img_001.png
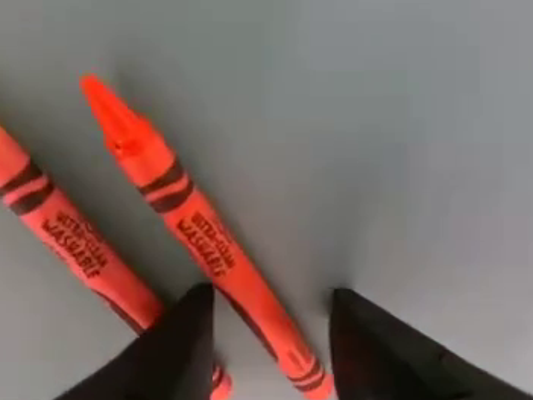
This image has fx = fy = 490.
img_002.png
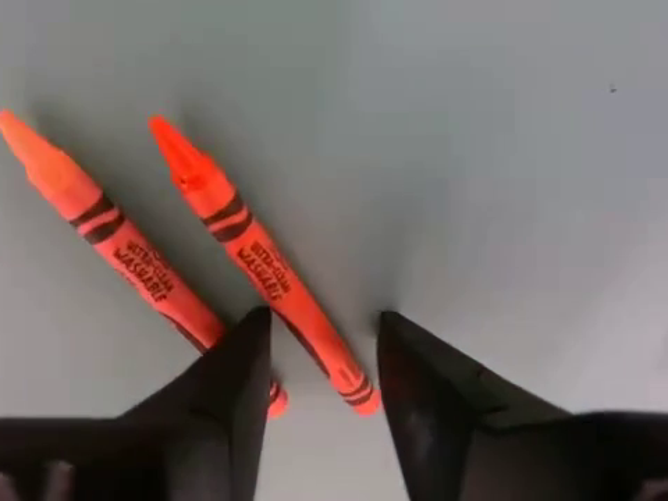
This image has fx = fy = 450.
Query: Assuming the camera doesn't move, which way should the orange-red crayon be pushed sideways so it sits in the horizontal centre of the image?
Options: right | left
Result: right
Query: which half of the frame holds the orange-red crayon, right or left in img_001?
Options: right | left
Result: left
